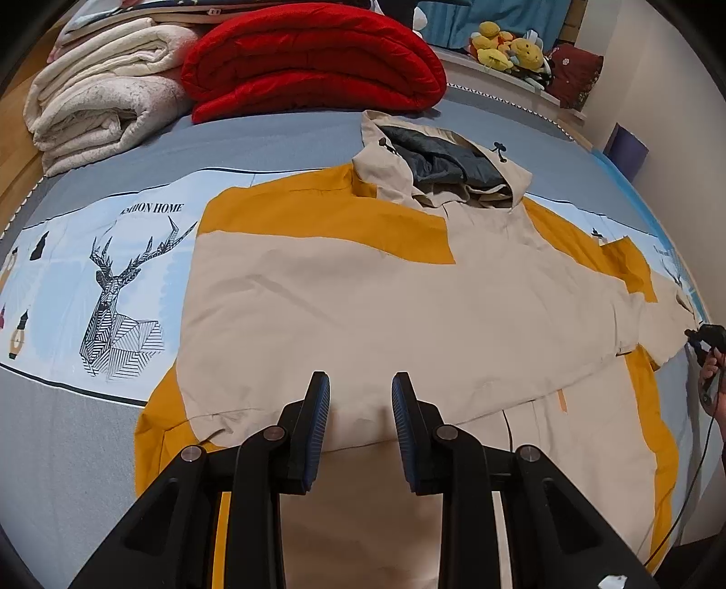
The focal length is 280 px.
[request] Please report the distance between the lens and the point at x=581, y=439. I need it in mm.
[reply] That's 183 millimetres.
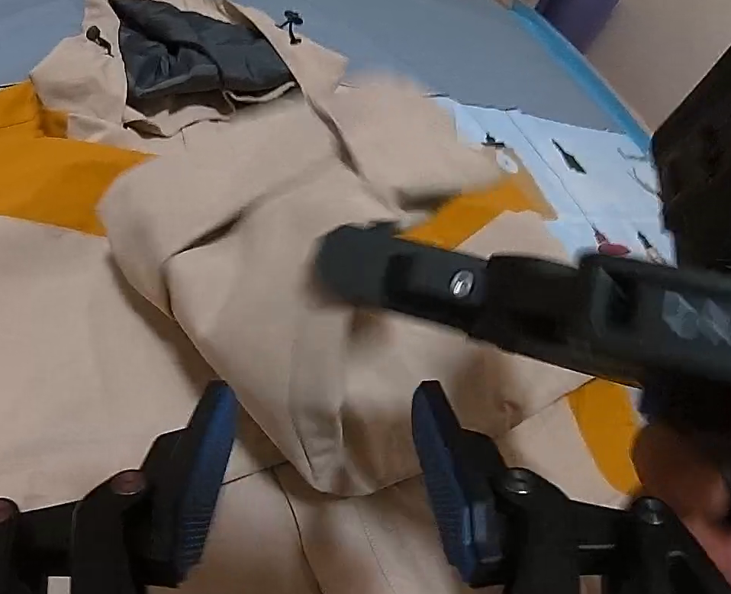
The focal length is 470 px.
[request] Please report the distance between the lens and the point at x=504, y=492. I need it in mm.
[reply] That's 81 millimetres.
